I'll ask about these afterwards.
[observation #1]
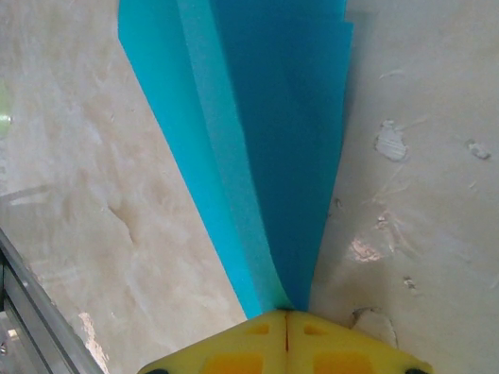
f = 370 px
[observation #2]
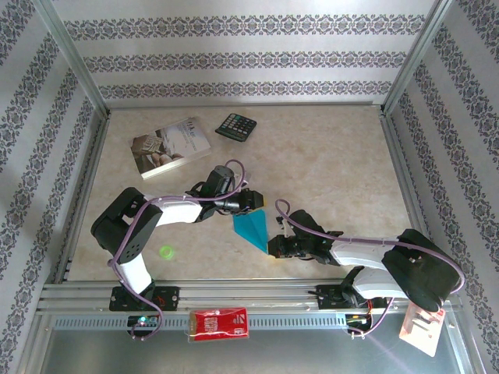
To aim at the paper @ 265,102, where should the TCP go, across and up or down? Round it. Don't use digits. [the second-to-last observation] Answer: Left: zero centimetres and up: five centimetres
